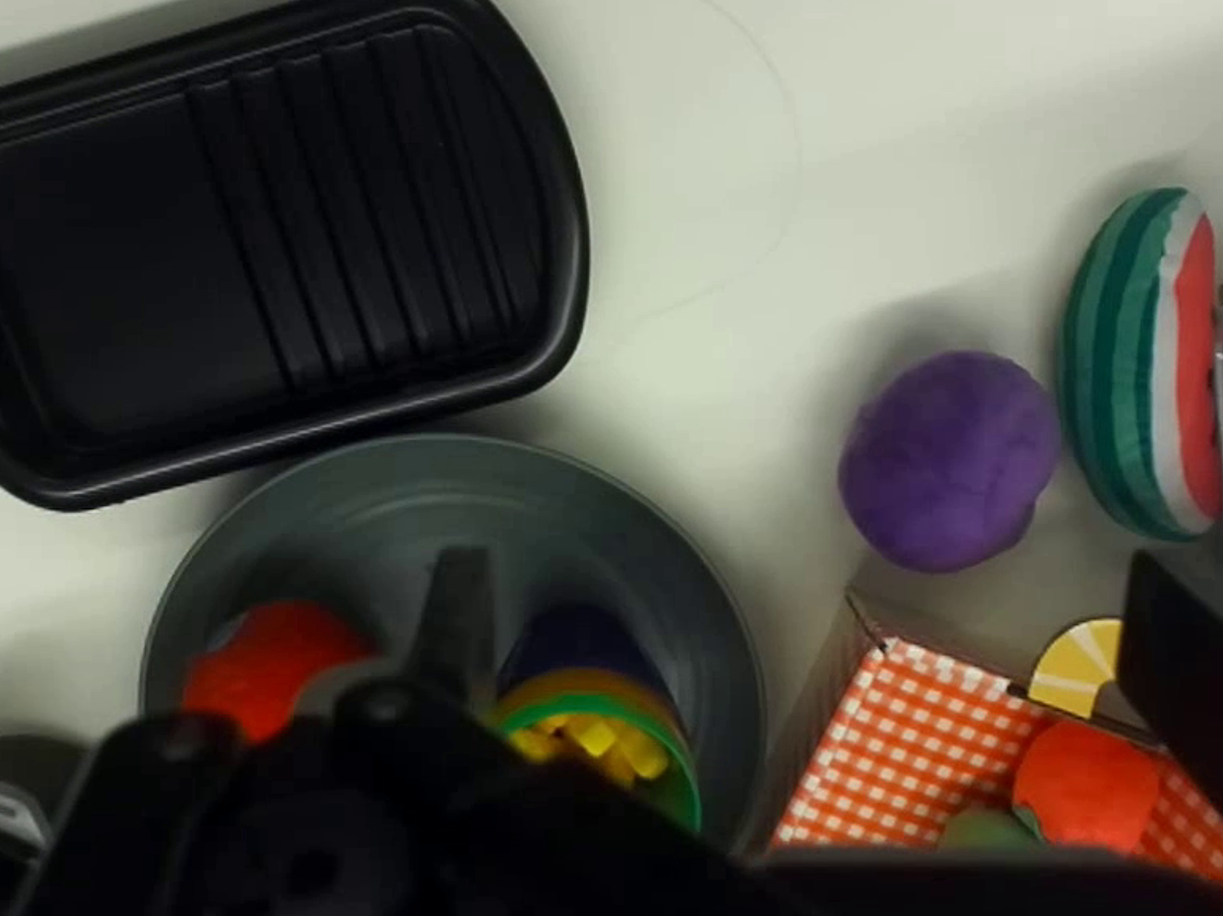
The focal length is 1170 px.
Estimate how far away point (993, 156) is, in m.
0.435
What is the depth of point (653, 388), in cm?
46.3
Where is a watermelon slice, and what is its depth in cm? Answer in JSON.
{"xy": [1139, 365], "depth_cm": 40.8}
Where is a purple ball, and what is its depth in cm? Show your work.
Pixel: (949, 461)
Edge pixels: (896, 566), (998, 356)
Size in pixels = sqrt((998 - 896)^2 + (566 - 356)^2) = 233 px
Physical size ≈ 8.4 cm
Distance = focal length * physical size / size in pixels = 1170 * 8.4 / 233 = 42.2 cm
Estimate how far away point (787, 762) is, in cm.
44.3
